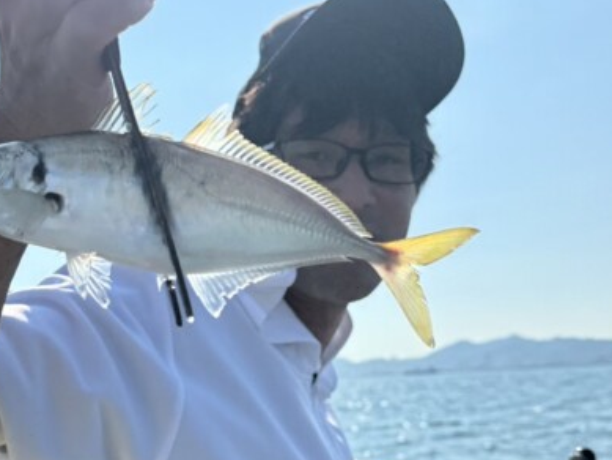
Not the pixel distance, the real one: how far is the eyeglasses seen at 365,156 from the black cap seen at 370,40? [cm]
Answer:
10.2
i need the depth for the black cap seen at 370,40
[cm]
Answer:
115.5
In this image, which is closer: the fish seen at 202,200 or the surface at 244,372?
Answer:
fish seen at 202,200
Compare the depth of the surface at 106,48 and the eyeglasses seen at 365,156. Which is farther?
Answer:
eyeglasses seen at 365,156
